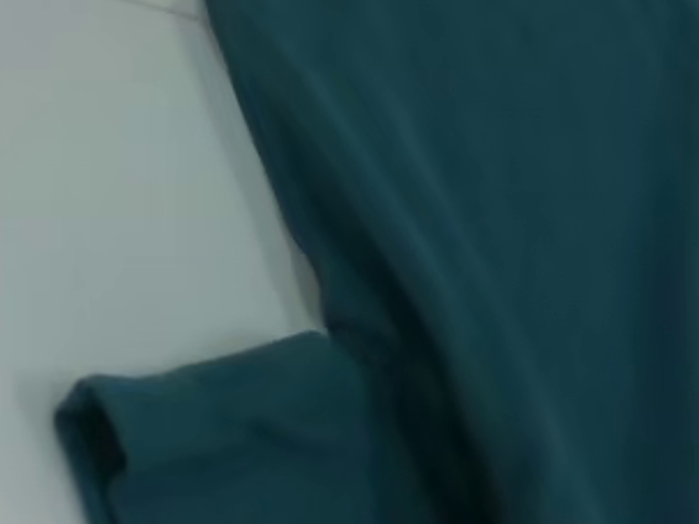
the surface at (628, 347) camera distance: 35 centimetres
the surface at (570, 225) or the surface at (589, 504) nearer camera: the surface at (589, 504)
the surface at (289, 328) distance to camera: 30 centimetres
